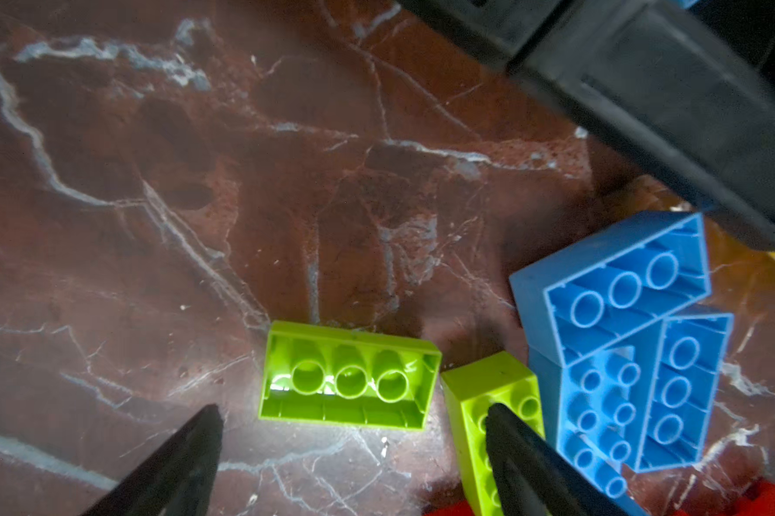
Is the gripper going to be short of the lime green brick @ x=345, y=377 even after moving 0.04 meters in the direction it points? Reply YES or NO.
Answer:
NO.
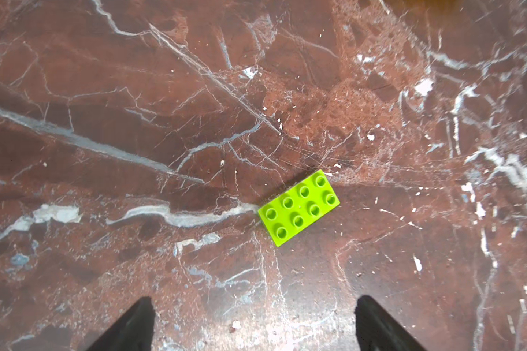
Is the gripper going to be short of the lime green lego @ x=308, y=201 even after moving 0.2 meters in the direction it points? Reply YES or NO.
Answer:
NO.
